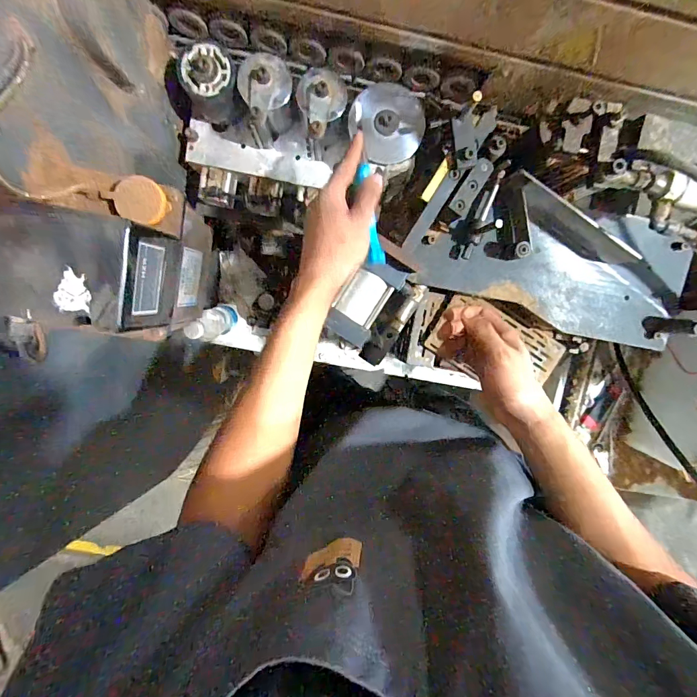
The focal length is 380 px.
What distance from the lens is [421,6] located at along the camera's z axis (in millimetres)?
413

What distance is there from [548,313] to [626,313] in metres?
0.127

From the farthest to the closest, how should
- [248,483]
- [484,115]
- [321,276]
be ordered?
[484,115] → [321,276] → [248,483]

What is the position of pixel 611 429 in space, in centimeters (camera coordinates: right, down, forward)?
(65.9, 20.3, 94.8)

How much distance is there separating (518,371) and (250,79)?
1.514 feet

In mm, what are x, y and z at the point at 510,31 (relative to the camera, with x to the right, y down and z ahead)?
(176, -344, 410)

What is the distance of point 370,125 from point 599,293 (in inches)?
16.77

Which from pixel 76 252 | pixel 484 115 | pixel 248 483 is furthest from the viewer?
pixel 484 115

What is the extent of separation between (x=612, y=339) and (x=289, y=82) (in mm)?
597

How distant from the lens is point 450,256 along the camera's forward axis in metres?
0.558

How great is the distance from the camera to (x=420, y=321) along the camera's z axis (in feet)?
2.121

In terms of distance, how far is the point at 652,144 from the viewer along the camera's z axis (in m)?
0.447

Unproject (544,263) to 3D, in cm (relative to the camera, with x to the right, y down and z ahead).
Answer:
(29.9, -12.9, 57.7)

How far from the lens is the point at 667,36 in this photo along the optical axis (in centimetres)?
41.4

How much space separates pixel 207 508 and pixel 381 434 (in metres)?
0.178

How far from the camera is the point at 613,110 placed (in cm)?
44.5

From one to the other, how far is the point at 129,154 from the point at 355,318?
328mm

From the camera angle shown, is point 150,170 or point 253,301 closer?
point 150,170

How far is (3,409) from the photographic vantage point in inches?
13.56

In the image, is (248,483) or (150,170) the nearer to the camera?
(248,483)

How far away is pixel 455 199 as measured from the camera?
504mm

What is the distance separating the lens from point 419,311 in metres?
0.646
